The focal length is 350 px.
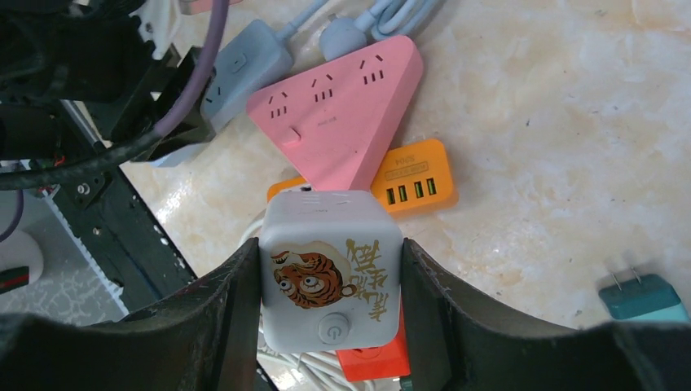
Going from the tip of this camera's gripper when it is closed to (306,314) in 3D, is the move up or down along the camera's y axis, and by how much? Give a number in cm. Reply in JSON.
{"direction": "down", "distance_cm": 2.5}

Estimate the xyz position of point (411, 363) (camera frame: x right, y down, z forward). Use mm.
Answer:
(22, 55, 117)

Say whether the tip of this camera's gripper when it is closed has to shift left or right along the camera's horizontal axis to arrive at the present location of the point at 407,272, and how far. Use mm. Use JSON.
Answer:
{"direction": "right", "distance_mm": 26}

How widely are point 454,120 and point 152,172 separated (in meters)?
0.328

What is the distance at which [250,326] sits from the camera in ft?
0.354

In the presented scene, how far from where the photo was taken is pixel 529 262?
28.5 cm

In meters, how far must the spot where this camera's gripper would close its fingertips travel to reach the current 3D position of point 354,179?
0.107

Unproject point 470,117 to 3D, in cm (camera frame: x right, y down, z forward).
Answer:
(9.9, -6.4, 28.0)

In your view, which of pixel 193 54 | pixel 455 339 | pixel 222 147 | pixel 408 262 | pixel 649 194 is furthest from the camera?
pixel 222 147

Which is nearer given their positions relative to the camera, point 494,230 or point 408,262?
point 408,262

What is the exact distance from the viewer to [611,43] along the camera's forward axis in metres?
0.242

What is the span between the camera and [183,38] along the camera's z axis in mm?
353

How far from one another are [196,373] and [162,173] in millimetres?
375

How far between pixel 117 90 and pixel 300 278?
17.9 centimetres

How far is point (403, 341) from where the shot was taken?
27.3 centimetres

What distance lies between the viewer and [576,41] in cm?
24.8

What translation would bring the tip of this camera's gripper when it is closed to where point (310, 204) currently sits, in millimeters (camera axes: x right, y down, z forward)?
(-11, -17, 5)

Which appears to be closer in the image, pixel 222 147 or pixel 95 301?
pixel 222 147

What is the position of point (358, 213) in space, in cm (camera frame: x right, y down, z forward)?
(0.5, 0.6, 14.3)

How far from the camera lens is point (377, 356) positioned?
27.5 cm

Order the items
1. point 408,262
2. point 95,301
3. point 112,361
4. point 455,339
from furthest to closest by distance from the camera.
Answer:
point 95,301 → point 408,262 → point 455,339 → point 112,361

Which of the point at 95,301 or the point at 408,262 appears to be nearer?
the point at 408,262

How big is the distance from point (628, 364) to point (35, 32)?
24.2 cm

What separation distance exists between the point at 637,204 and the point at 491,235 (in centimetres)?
10.2

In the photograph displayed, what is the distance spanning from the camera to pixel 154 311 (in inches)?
3.05

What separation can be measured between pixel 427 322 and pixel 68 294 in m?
0.557

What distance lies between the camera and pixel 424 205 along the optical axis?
10.32 inches
